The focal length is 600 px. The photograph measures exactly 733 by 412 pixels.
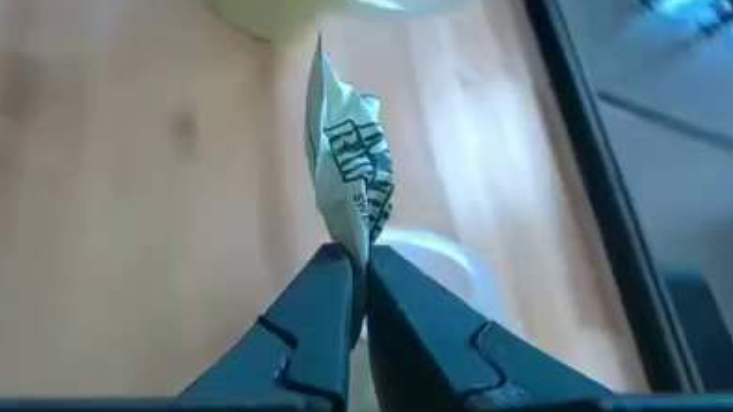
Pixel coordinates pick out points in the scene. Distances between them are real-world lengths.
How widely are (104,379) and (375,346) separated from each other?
13.6cm

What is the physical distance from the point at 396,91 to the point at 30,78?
0.631 ft

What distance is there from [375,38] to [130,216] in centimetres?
19.0

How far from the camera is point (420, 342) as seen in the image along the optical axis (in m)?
0.076

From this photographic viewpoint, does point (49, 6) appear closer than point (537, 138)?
Yes

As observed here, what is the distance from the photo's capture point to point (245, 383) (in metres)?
0.061

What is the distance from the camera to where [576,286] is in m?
0.366

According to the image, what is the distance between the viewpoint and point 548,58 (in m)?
0.452

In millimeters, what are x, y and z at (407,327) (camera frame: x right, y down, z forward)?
(5, 16, 80)

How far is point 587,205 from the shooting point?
1.339 ft

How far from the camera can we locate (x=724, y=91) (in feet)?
10.188

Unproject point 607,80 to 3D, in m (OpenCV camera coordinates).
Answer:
(0.954, -0.501, 2.474)

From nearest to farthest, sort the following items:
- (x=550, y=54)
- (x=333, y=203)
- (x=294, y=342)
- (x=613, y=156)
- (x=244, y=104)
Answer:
(x=294, y=342)
(x=333, y=203)
(x=244, y=104)
(x=613, y=156)
(x=550, y=54)

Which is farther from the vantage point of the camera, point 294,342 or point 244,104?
point 244,104

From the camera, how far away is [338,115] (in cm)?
11.1

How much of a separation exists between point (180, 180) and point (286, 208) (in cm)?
4.9

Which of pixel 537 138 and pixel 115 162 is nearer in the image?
pixel 115 162

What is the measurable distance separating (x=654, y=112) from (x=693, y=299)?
0.870 m

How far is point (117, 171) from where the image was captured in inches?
8.93

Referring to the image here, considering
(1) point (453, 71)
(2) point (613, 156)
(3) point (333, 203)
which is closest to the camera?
(3) point (333, 203)

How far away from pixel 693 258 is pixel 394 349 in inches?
95.41

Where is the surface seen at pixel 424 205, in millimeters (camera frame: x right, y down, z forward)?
(29, -1, 320)

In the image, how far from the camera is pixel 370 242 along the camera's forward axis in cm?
10.7
